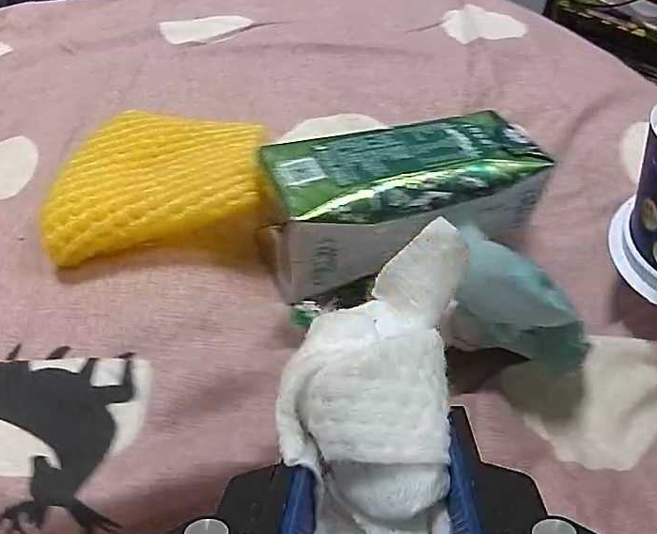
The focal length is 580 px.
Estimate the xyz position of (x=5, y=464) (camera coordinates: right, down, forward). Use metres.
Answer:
(-0.091, 0.054, 0.136)

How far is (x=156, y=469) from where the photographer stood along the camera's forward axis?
142mm

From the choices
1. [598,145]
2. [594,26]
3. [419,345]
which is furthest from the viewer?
[594,26]

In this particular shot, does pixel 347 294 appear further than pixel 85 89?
No

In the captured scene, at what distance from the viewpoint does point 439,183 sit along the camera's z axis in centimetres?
21.3

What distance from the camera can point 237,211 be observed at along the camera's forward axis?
0.710 ft

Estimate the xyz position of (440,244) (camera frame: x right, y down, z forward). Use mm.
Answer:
(25, -5, 130)

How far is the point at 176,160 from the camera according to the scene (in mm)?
229

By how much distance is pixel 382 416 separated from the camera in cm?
10.6

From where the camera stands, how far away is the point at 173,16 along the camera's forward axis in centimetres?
39.5

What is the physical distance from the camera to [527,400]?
0.201 m

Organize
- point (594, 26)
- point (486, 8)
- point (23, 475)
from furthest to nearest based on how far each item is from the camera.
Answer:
point (594, 26) → point (486, 8) → point (23, 475)

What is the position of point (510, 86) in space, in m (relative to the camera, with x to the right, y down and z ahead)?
(0.109, -0.110, 0.326)

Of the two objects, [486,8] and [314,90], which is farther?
[486,8]

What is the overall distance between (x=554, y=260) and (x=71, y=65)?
33.3 cm

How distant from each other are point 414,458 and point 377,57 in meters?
0.293

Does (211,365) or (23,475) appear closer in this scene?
(23,475)

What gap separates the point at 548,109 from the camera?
315 mm

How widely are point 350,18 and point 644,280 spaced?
0.928 ft

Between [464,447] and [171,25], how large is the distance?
0.375m

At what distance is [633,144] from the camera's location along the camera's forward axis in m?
0.298
